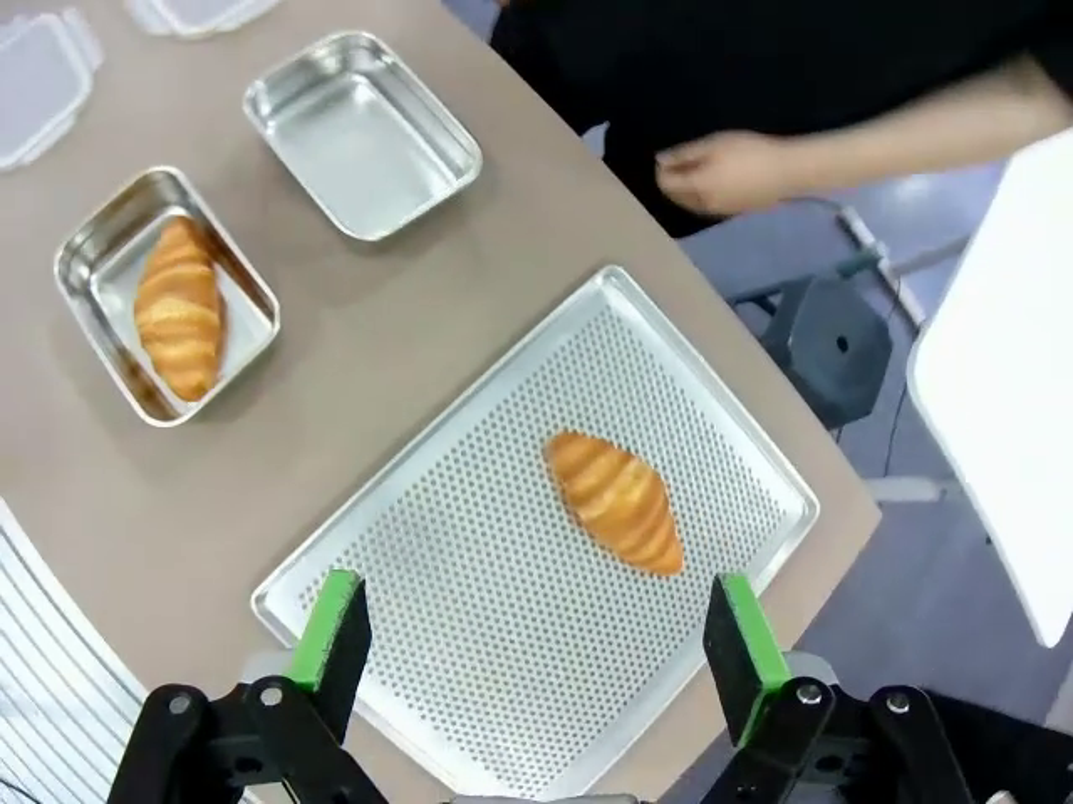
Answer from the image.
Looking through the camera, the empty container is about 18.6 inches away.
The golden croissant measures 2.8 inches across.
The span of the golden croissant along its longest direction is 5.8 inches.
